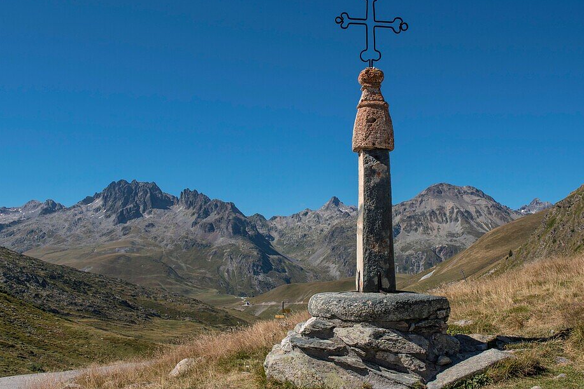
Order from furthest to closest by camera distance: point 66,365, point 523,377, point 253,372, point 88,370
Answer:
point 66,365 → point 88,370 → point 253,372 → point 523,377

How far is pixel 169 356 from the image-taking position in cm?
1487

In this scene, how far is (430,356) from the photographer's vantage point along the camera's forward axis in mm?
10122

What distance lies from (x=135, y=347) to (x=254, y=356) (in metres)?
39.2

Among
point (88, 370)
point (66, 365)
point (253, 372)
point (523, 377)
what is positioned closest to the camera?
point (523, 377)

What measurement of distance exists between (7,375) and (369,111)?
23.1m

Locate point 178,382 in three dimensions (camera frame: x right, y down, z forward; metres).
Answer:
(-2.79, 4.60, 11.86)

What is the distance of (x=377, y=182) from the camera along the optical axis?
1170 centimetres

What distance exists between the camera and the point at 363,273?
11.2 metres

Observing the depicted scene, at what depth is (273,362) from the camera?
397 inches

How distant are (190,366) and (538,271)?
13502mm

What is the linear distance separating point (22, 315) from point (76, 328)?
8.69m

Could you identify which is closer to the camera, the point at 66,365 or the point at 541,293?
the point at 541,293

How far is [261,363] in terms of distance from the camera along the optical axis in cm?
1231

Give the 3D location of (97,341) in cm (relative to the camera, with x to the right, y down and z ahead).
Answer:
(-1841, 1396, 4575)

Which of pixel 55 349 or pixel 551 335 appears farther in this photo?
pixel 55 349

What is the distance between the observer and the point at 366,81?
1227 cm

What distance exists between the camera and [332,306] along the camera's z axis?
1038 cm

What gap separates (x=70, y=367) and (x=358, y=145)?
27.9 metres

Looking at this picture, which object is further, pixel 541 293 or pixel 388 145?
pixel 541 293

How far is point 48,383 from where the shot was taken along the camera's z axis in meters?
13.1

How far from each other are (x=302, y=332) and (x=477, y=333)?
5312 millimetres

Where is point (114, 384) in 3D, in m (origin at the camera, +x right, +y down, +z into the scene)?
(-4.61, 4.95, 12.60)
